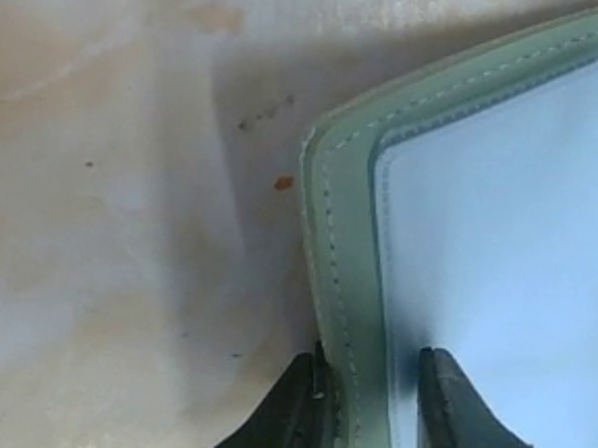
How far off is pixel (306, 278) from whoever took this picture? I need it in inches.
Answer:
Pixel (306, 278) sits 5.7 in from the camera.
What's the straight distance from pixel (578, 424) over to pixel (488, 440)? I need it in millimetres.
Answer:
The distance separating pixel (578, 424) and pixel (488, 440) is roughly 77 mm.
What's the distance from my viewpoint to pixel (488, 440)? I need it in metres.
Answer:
Pixel (488, 440) appears at a camera distance of 0.100 m.
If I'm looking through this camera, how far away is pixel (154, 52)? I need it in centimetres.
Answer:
Seen from the camera, pixel (154, 52) lies at a depth of 12.1 cm.
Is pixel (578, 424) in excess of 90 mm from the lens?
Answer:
Yep.
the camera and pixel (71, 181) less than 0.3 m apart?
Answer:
Yep.
